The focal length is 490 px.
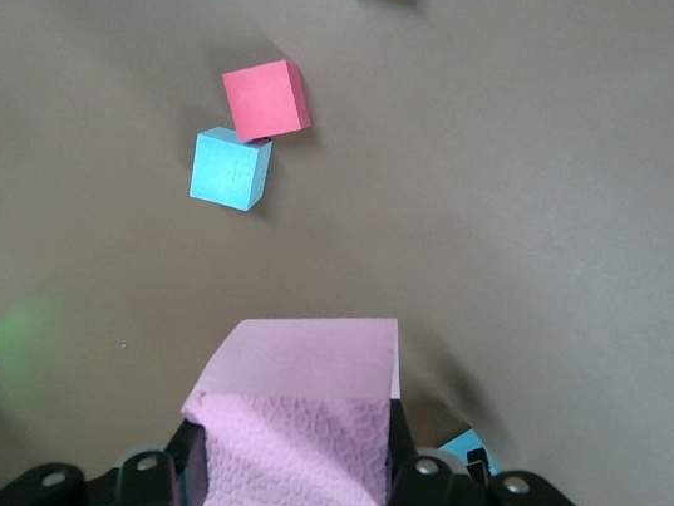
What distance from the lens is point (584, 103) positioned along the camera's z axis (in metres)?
0.462

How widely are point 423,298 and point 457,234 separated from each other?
0.268 ft

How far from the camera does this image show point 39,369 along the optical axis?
630mm

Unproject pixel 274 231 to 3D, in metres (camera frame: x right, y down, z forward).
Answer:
(-0.069, -0.024, 0.535)

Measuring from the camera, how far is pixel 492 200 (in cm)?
50.1

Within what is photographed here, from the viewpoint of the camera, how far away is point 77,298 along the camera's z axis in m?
0.587

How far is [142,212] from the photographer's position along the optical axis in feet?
1.777

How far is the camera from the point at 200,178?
46.0cm

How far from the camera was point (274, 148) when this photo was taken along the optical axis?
0.504 m

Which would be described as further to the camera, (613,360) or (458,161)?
(613,360)

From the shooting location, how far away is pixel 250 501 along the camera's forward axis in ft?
0.447

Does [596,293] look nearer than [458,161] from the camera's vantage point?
No

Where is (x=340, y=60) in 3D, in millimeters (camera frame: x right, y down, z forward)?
(3, -186, 470)

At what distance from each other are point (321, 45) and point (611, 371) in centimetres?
47.5

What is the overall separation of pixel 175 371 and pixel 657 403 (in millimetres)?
577

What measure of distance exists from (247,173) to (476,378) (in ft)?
1.155

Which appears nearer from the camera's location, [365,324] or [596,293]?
[365,324]

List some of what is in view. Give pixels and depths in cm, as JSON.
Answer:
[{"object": "red block", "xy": [265, 98], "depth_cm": 43.1}, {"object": "light blue block", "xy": [230, 167], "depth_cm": 45.3}]
